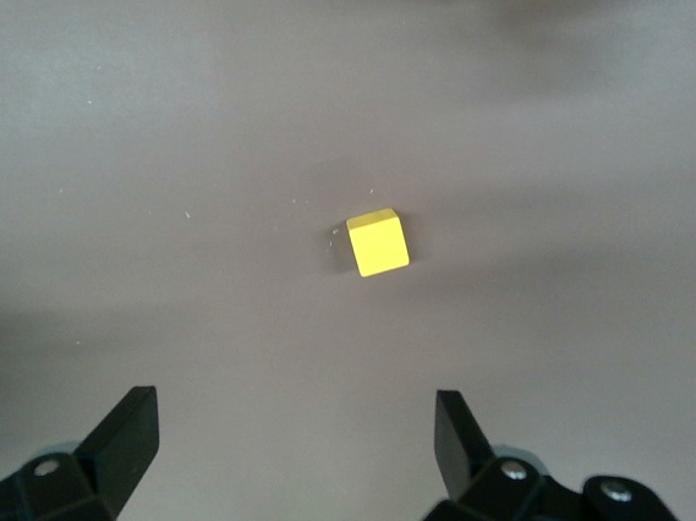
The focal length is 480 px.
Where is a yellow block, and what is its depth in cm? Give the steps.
Position in the image: (377, 242)
Opposite edges: (370, 213), (386, 271)
Size in pixels = sqrt((386 - 370)^2 + (271 - 213)^2) = 60 px
Real size ≈ 5.9 cm
Distance from the camera = focal length * real size / size in pixels = 480 * 5.9 / 60 = 47.2 cm
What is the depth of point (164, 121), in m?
0.47
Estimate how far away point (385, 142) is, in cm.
47.6
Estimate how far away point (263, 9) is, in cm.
44.3
